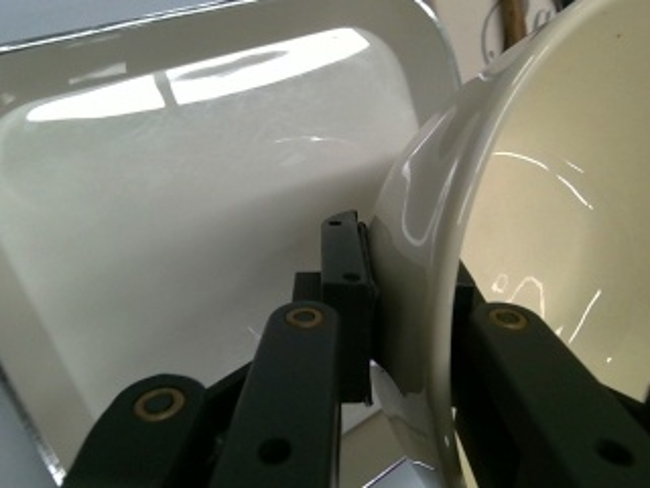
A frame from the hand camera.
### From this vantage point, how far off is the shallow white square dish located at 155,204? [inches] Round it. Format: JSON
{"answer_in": 5}

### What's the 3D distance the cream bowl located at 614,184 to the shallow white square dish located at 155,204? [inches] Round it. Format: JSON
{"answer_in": 6}

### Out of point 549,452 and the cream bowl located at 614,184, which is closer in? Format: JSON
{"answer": "point 549,452"}

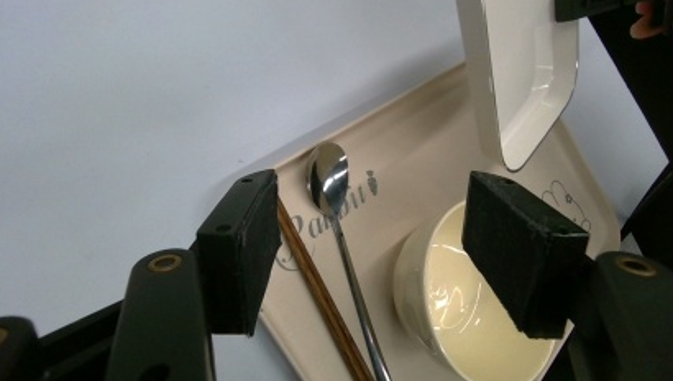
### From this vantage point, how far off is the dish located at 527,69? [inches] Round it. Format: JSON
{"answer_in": 12}

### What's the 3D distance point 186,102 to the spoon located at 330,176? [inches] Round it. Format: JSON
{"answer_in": 4}

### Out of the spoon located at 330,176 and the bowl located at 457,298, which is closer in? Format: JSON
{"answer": "spoon"}

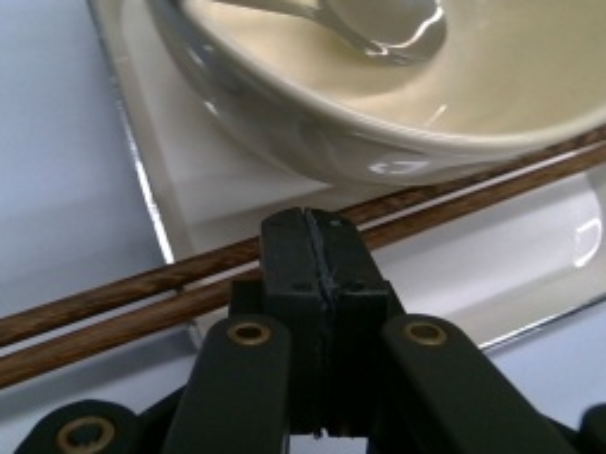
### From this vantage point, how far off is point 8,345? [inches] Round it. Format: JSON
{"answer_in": 4}

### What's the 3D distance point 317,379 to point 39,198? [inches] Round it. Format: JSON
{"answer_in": 4}

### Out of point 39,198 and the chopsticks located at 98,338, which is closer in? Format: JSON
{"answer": "chopsticks located at 98,338"}

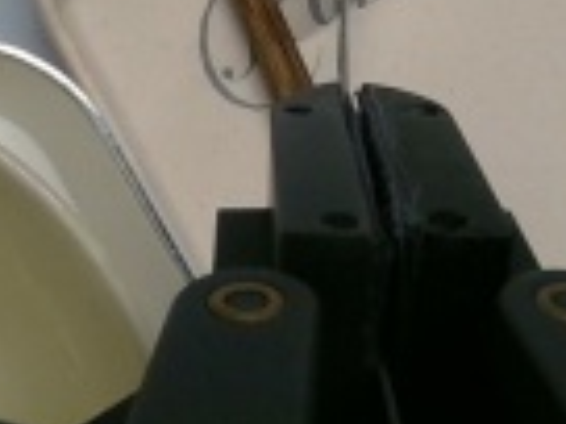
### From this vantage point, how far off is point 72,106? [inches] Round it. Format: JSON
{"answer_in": 7}

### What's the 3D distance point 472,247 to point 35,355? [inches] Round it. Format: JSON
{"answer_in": 3}

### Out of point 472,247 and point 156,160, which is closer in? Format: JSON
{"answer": "point 472,247"}

